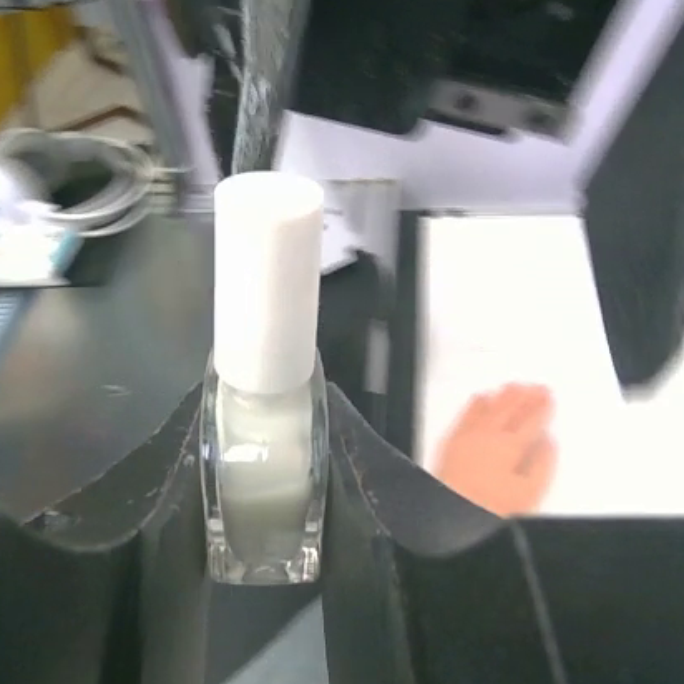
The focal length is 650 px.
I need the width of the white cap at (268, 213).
15 millimetres
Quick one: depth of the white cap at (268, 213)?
89 millimetres
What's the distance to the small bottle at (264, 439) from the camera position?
102 millimetres
